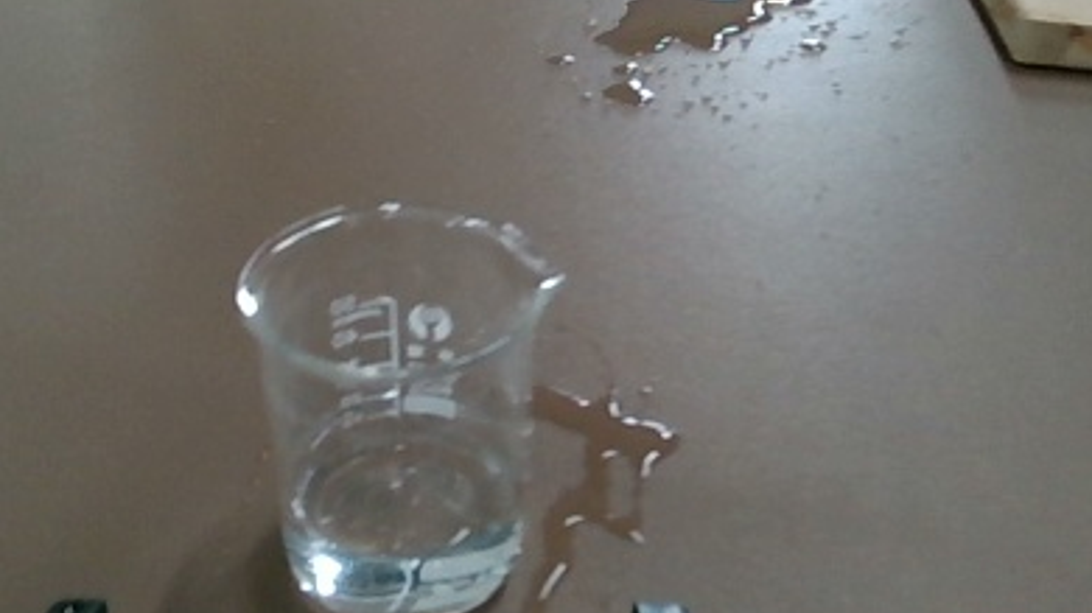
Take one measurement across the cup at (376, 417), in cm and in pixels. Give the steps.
Actual size ~ 4.9 cm
Opposite edges: (268, 401), (528, 440)
Size in pixels = sqrt((528 - 268)**2 + (440 - 401)**2) = 263 px
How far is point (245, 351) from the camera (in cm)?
25.1
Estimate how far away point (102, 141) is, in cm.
34.0
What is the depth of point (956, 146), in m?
0.34
